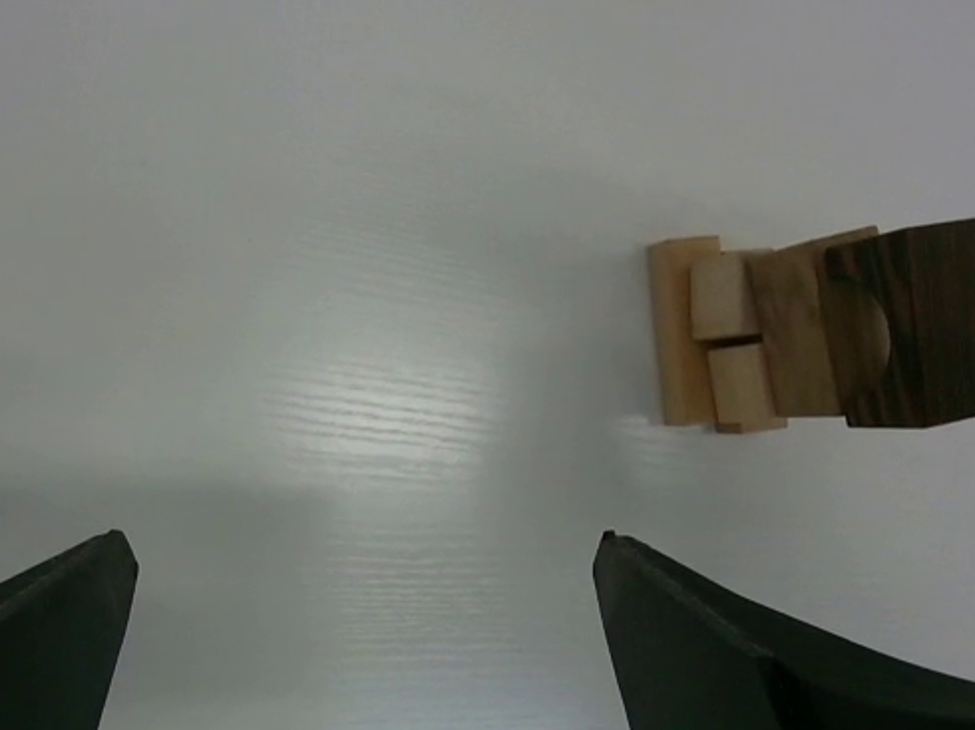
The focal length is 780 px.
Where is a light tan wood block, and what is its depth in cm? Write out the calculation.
Position in the image: (681, 359)
Endpoints: (683, 239), (683, 424)
Span in pixels = 424 - 239 = 185 px
Real span: about 7.4 cm
Depth = focal length * real span / span in pixels = 780 * 7.4 / 185 = 31.2 cm
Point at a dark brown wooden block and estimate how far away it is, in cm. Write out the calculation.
Position in the image: (926, 273)
Endpoints: (898, 231), (918, 427)
Span in pixels = sqrt((918 - 898)^2 + (427 - 231)^2) = 197 px
Real span: about 5.9 cm
Depth = focal length * real span / span in pixels = 780 * 5.9 / 197 = 23.4 cm
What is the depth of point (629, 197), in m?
0.32
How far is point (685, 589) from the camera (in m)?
0.11
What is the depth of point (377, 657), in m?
0.29
